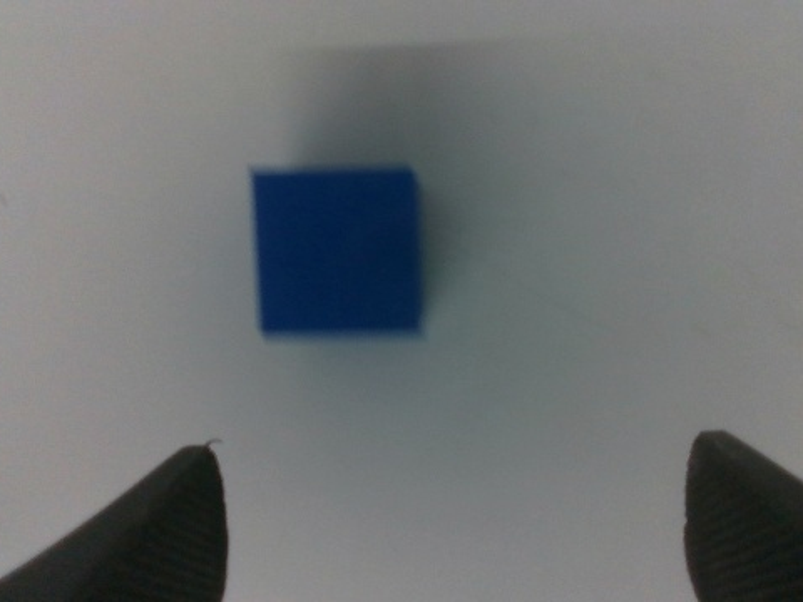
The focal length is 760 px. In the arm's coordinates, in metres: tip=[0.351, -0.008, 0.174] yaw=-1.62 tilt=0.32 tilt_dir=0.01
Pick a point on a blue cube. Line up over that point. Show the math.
Blue cube: pixel (338, 251)
Spot straight below the gripper: (455, 353)
Gap right in the image ≈ -0.034 m
Gap up in the image ≈ 0.039 m
Image right, in the arm's axes = (cos(yaw), sin(yaw)) = (cos(-1.62), sin(-1.62)) = (-0.049, -0.999)
Image up, in the arm's axes = (-sin(yaw), cos(yaw)) = (0.999, -0.049)
Move = gap right * image right + gap up * image up = -0.034 * (-0.049, -0.999) + 0.039 * (0.999, -0.049) = (0.041, 0.032) m
Target = tip + move = (0.351, -0.008) + (0.041, 0.032) = (0.392, 0.024) m
Distance to move = sqrt(0.041^2 + 0.032^2) = 0.052 m
Lined up before moving (within 0.02 m)? 0.052 >= 0.02, so no
